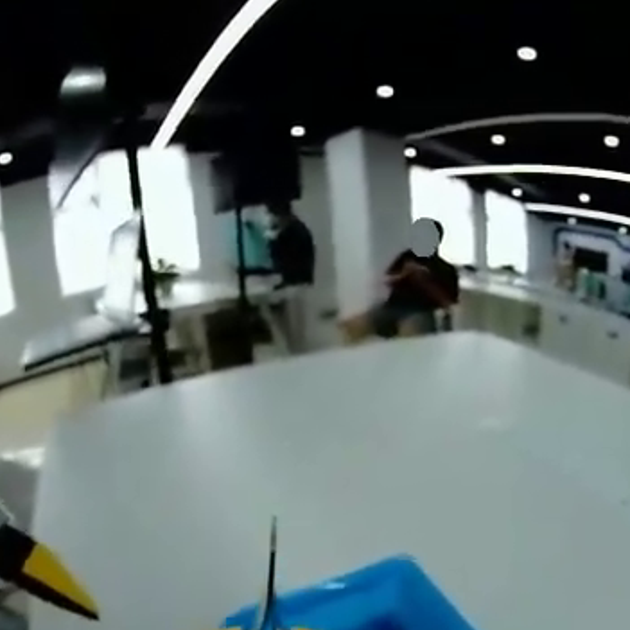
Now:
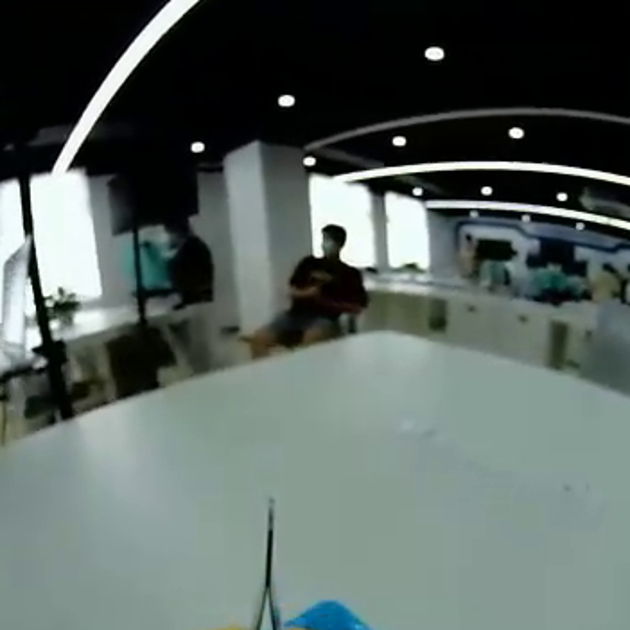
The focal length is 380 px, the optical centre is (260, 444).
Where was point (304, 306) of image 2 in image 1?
[400, 298]
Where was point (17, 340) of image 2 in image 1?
[123, 304]
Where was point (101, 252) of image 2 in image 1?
[201, 227]
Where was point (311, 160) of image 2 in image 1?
[412, 151]
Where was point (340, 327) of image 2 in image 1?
[434, 323]
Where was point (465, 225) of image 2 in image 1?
[563, 231]
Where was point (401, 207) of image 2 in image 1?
[500, 206]
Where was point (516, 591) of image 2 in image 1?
[561, 587]
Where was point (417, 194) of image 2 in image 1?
[516, 195]
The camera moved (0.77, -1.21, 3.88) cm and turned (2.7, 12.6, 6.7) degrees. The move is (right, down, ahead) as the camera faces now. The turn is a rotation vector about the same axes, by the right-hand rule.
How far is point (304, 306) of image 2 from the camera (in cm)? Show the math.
Same point in image 1: (400, 298)
Lens distortion: too large to triangulate
Depth ≈ 235.0 cm
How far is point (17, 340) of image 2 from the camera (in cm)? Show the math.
Same point in image 1: (123, 304)
Lens distortion: too large to triangulate
Depth ≈ 63.5 cm
